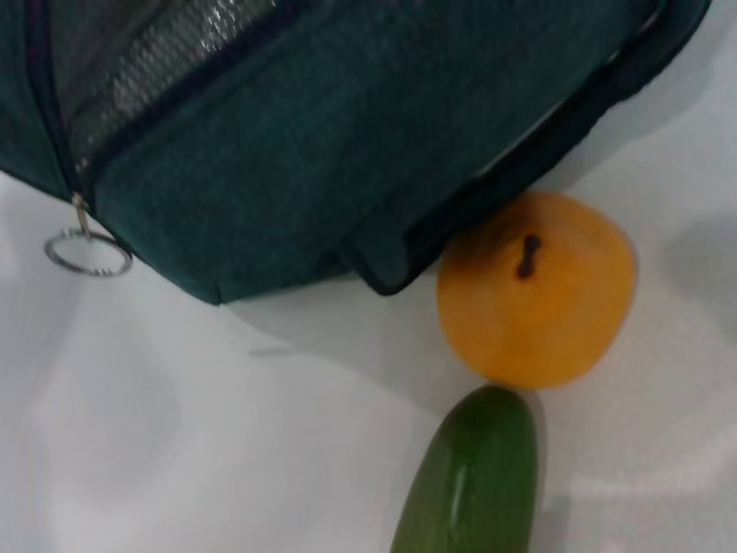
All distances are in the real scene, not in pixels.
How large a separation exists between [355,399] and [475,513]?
0.255 feet

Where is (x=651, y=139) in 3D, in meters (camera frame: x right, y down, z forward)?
(0.119, -0.061, 0.305)

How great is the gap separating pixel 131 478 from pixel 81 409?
42 millimetres

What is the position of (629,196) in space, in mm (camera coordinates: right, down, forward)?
(108, -36, 300)

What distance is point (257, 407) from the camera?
305 millimetres

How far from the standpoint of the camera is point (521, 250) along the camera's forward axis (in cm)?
22.2

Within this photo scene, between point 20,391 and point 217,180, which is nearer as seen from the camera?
point 217,180

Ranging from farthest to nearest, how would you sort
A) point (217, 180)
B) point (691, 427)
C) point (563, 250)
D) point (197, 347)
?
point (197, 347) > point (691, 427) > point (563, 250) > point (217, 180)

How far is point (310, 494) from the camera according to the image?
28.9cm

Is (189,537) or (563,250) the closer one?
(563,250)

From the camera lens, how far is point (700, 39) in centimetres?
31.4

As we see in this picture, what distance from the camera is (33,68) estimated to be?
0.179 metres

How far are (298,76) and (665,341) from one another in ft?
0.634

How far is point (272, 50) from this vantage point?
15.6 cm

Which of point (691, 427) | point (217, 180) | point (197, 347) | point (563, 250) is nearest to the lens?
point (217, 180)

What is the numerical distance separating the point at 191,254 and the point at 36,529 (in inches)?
7.90

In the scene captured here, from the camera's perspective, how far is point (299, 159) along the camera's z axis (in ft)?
0.538

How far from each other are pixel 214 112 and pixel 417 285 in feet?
0.526

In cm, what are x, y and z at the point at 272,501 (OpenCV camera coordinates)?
(-4.3, 9.2, 29.1)

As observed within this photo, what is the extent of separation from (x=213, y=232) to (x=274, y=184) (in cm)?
2.1

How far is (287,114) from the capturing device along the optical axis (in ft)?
0.525

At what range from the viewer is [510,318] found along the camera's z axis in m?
0.234

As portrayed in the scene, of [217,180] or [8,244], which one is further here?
[8,244]
